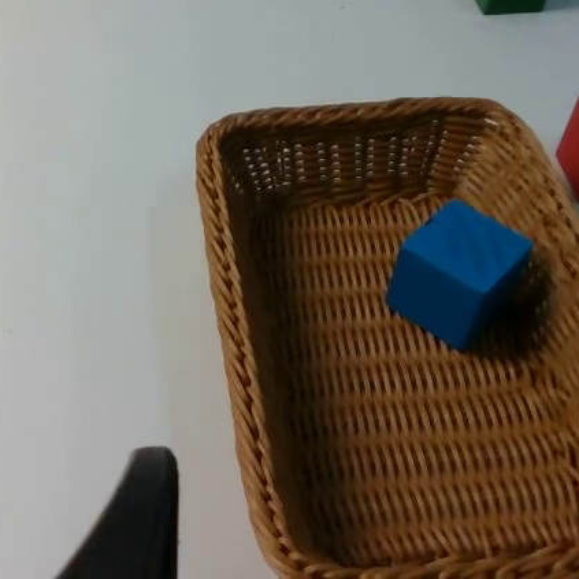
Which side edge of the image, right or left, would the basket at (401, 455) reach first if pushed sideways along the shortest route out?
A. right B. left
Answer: A
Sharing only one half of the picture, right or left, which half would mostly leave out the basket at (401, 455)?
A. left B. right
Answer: A
